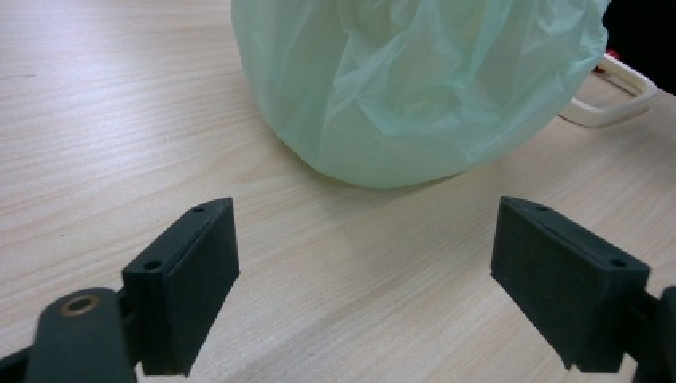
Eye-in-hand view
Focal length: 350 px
| 3D dist the point at (367, 112) to the bag at (415, 88) | 2.1 centimetres |
| the point at (149, 40) distance from the point at (53, 71) | 7.7 centimetres |
| depth order the bag at (415, 88) vs the point at (581, 147) - farther | The point at (581, 147) |
| distance camera to the point at (149, 40) | 28.8 centimetres |
| the point at (53, 71) distance from lens | 23.7 centimetres |
| the point at (487, 221) depth value | 21.2 centimetres |
| point-to-point distance the point at (397, 112)–the point at (487, 221) | 10.8 centimetres |
